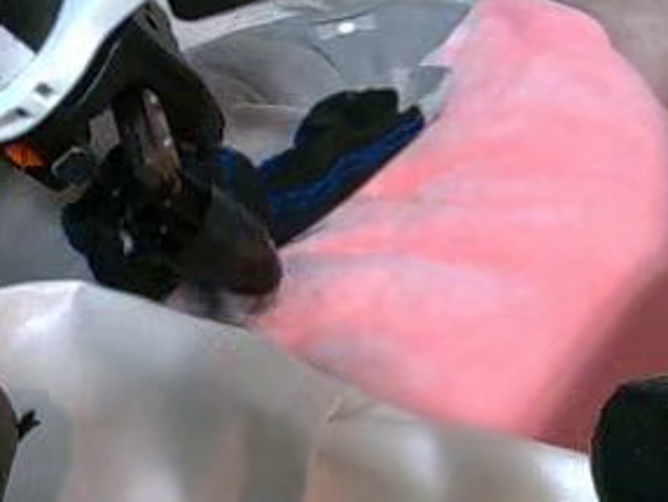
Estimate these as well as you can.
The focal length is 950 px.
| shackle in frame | Nope. |
| can see the dark blue-and-black garment | Yep. |
| can (x, y) | No can in view. |
